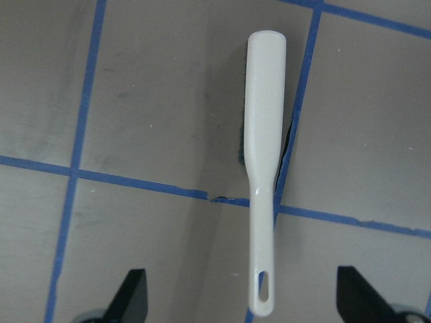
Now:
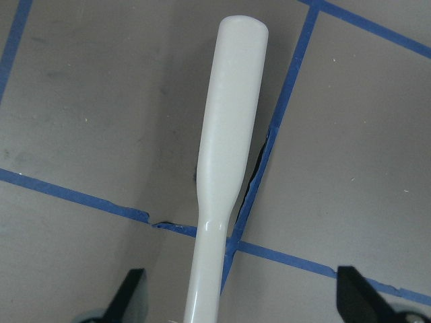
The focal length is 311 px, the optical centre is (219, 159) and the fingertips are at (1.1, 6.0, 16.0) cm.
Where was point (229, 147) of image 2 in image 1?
[267, 132]
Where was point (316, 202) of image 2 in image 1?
[337, 167]
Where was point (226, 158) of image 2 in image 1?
[266, 141]
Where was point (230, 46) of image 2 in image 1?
[259, 56]
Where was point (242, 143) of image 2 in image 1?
[276, 127]
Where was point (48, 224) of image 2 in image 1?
[132, 209]
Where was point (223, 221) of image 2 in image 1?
[269, 188]
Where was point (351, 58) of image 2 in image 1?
[352, 46]
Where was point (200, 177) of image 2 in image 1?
[247, 157]
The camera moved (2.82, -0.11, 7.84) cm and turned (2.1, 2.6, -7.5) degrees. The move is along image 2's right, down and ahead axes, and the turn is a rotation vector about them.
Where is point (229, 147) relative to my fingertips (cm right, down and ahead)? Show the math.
In image 1: (267, 132)
Lens distortion: small
Without the rotation = (267, 132) rotated by (-2.1, -2.6, 7.5) degrees = (255, 149)
Shift in x = 255 - 229 = 26 px
Pixels from centre = 255 - 219 = 36 px
Depth = (focal length × move right - pixels from centre × move ahead) / shift = (311 × 2.82 - 36 × 7.84) / 26 = (877.02 - 282.24) / 26 = 594.78 / 26 = 22.9 cm
Right of the camera = (x - centre x) × depth / focal length = (229 - 219) × 22.9 / 311 = 0.7 cm
Down from the camera = (y - centre y) × depth / focal length = (147 - 159) × 22.9 / 311 = -0.9 cm
Offset = (right, down, depth) - fingertips = (0.7, -0.9, 22.9) - (1.1, 6.0, 16.0) = (-0.4, -6.9, 6.9) cm
Between the fingers? no
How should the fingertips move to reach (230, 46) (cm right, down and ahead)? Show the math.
In image 1: (259, 56)
Lens distortion: small
Without the rotation = (259, 56) rotated by (-2.1, -2.6, 7.5) degrees = (257, 74)
Shift in y = 74 - 46 = 28 px
Pixels from centre = 74 - 159 = -85 px
Depth = (focal length × move down - pixels from centre × move ahead) / shift = (311 × (-0.11) - (-85) × 7.84) / 28 = (-34.21 - (-666.4)) / 28 = 632.19 / 28 = 22.6 cm
Right of the camera = (x - centre x) × depth / focal length = (230 - 219) × 22.6 / 311 = 0.8 cm
Down from the camera = (y - centre y) × depth / focal length = (46 - 159) × 22.6 / 311 = -8.2 cm
Offset = (right, down, depth) - fingertips = (0.8, -8.2, 22.6) - (1.1, 6.0, 16.0) = (-0.3, -14.2, 6.6) cm
Between the fingers? no
